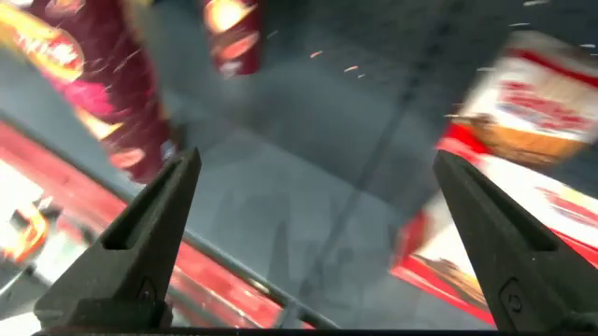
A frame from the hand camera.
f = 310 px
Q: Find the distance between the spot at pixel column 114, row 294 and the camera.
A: 6.4 centimetres
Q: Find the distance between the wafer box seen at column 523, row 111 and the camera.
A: 29.0 centimetres
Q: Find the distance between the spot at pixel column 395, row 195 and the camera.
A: 33.7 centimetres
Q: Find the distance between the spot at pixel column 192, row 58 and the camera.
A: 42.0 centimetres
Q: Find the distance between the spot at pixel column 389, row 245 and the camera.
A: 30.6 centimetres
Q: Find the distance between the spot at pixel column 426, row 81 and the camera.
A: 37.7 centimetres
